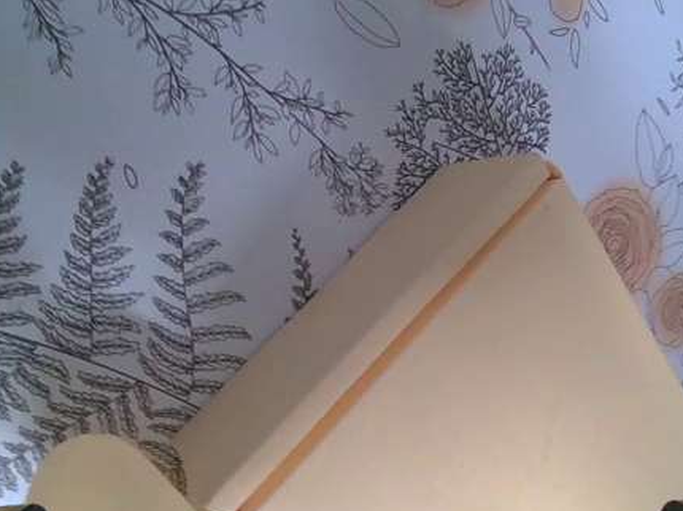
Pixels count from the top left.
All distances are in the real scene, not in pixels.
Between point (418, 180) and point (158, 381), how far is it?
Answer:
I'd say 3 inches.
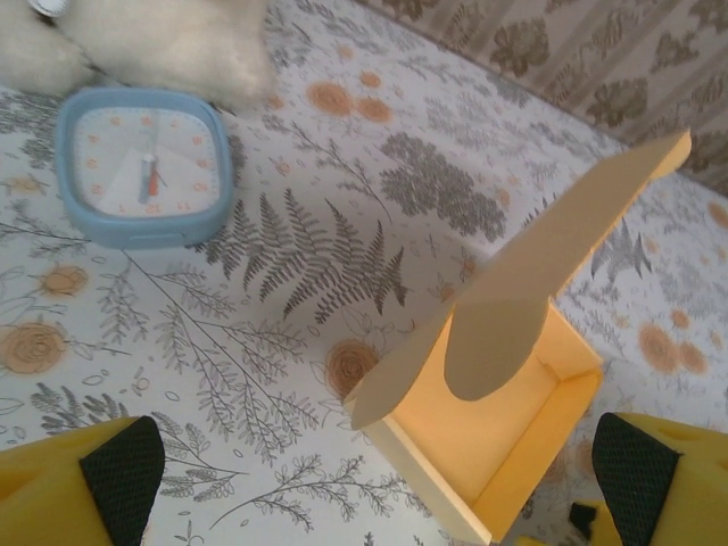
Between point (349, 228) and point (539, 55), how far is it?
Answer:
I'd say 14 inches.
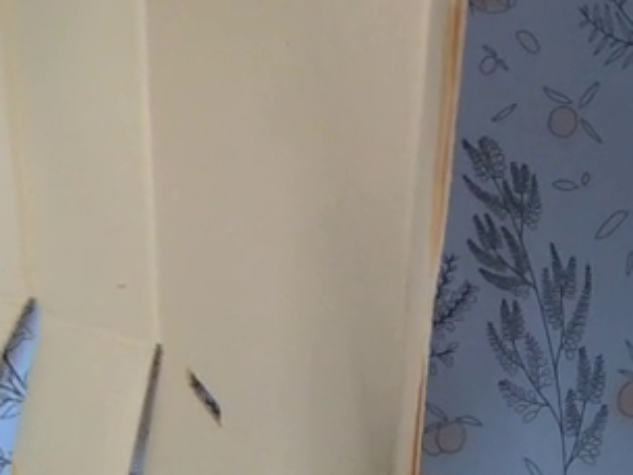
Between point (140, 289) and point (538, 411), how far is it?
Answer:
I'd say 5 inches.
